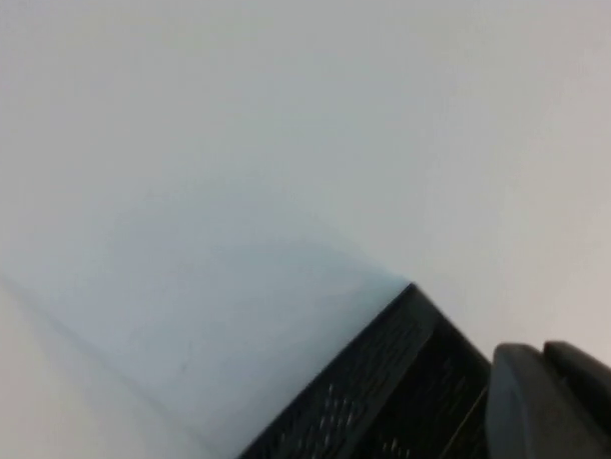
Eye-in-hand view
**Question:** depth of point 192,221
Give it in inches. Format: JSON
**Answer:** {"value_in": 22.8}

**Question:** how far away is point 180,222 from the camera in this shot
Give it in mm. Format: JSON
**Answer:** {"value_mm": 577}

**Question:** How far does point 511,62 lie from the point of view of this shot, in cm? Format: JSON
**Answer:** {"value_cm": 58.2}

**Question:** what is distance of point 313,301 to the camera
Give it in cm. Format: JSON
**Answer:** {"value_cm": 63.2}

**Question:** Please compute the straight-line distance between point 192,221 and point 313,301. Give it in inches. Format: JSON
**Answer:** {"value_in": 6.1}

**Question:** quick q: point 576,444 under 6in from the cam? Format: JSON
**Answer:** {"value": true}

